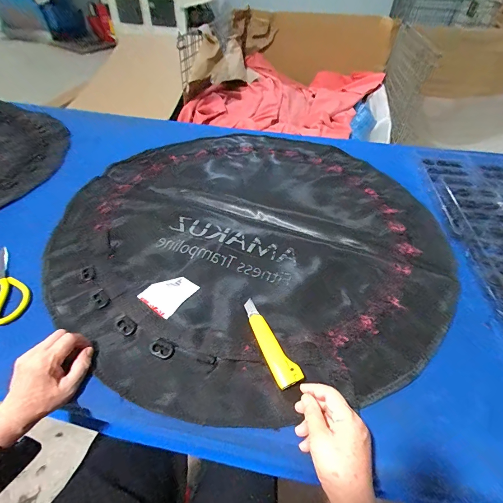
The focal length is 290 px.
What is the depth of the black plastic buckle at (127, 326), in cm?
51.6
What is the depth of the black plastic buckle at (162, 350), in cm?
48.4
